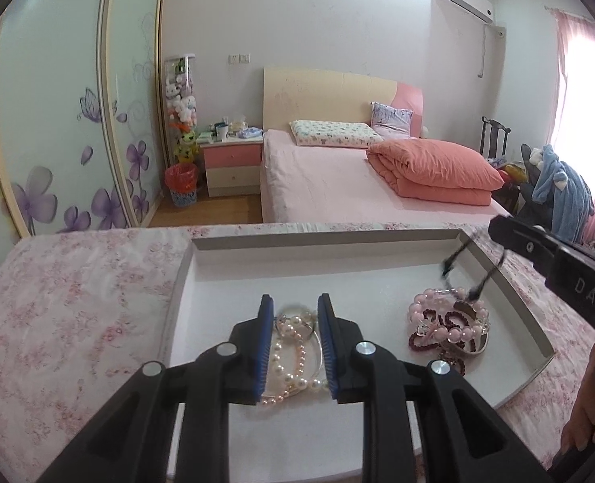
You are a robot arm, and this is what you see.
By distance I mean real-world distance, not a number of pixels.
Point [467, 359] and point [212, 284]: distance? approx. 24.4 centimetres
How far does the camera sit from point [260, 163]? approx. 179.1 centimetres
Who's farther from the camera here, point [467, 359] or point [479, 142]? point [479, 142]
